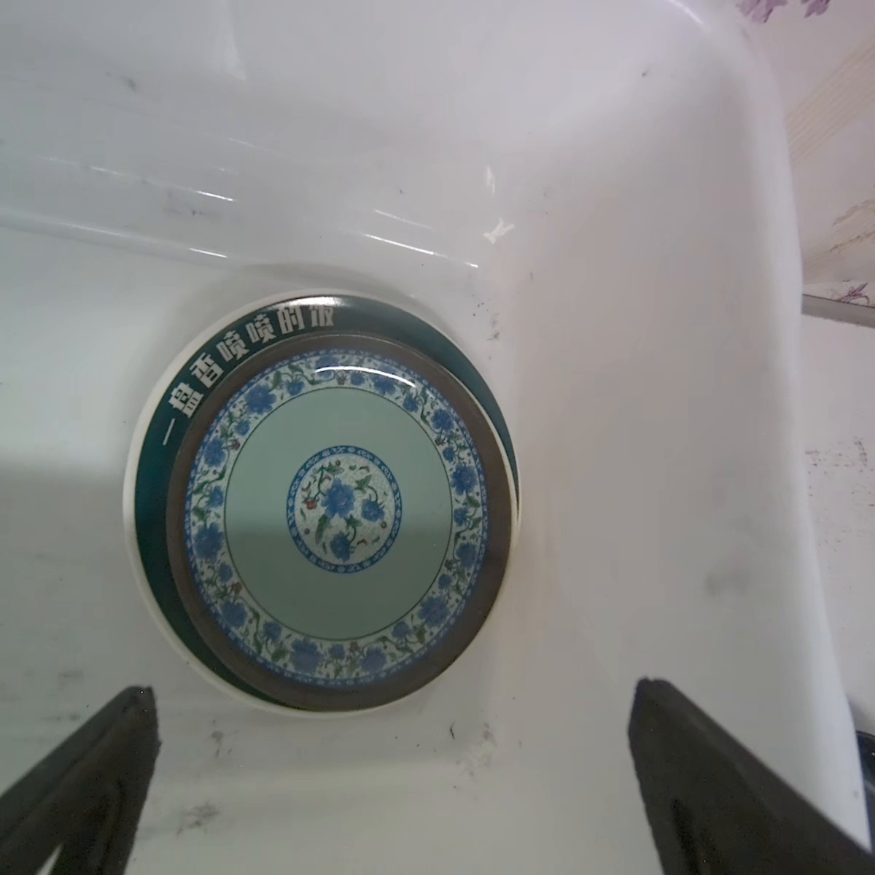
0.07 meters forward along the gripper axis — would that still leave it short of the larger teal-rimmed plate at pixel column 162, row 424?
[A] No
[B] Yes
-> B
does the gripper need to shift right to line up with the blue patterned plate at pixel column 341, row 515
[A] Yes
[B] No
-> B
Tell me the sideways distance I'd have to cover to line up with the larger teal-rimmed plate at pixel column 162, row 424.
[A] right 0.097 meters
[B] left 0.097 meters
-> B
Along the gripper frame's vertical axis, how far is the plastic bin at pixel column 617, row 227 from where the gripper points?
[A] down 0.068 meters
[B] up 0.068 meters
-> B
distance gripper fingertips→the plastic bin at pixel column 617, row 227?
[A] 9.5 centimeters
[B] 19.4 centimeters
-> B
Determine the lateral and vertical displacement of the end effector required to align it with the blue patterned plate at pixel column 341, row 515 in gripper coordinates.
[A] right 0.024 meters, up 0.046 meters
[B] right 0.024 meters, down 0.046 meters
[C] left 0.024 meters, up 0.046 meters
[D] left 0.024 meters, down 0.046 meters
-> D
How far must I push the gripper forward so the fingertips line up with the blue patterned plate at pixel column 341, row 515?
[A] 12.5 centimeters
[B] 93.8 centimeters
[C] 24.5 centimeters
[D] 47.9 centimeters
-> A
